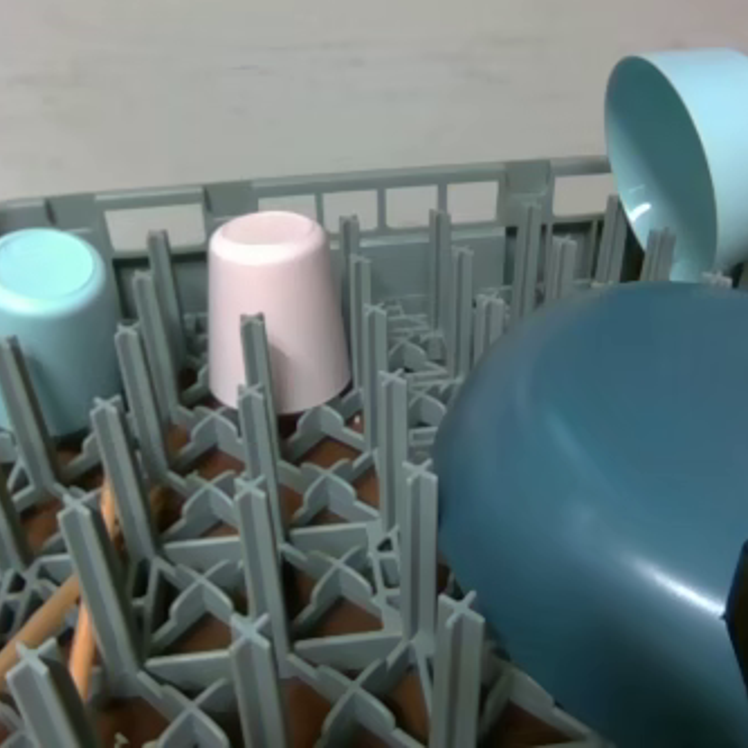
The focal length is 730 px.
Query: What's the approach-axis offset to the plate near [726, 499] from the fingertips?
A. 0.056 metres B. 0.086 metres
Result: B. 0.086 metres
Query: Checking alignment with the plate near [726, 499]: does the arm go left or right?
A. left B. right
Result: B. right
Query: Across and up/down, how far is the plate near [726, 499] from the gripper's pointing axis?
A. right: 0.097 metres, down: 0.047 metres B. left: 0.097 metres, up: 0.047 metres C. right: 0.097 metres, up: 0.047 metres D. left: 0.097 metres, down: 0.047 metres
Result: A. right: 0.097 metres, down: 0.047 metres
